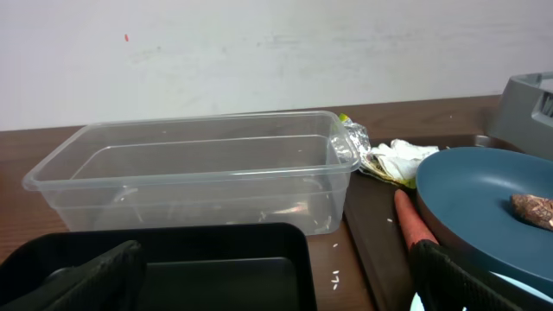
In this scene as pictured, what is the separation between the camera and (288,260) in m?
0.282

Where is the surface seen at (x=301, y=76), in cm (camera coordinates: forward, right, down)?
(58.6, 4.7, -16.6)

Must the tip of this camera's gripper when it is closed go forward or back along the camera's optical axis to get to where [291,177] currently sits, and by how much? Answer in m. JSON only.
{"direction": "forward", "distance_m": 0.163}

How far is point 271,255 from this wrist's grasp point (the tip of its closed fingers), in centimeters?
20.1

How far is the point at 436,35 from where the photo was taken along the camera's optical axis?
572mm

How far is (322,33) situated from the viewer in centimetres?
54.7

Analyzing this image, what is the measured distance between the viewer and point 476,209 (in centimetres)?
33.4

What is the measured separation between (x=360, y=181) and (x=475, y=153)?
0.149 m

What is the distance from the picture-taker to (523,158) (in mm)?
344

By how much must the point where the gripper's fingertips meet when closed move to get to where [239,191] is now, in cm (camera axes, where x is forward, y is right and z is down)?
(17.0, -3.6, 0.0)

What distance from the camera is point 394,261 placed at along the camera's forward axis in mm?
280

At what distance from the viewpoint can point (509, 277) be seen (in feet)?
0.719

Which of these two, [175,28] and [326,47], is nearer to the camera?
[175,28]

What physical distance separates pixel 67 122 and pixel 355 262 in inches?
24.66

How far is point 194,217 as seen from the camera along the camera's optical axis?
0.283 m

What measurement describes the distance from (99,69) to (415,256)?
623 mm

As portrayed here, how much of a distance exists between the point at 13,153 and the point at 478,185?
745 millimetres

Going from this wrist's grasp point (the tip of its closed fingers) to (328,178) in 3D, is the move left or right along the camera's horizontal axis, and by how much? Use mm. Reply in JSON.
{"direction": "right", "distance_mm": 48}

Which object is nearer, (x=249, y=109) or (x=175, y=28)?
(x=175, y=28)

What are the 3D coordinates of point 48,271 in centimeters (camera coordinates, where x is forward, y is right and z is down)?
(27.5, -22.7, 11.5)

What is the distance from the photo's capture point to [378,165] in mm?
388

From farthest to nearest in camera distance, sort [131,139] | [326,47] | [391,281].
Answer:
1. [326,47]
2. [131,139]
3. [391,281]

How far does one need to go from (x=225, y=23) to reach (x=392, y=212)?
433 mm

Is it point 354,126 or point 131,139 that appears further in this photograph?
point 354,126

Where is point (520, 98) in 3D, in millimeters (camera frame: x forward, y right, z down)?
(437, 381, -90)

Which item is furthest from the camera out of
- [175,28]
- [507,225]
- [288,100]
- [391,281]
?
[288,100]

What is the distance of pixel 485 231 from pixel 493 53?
1.617ft
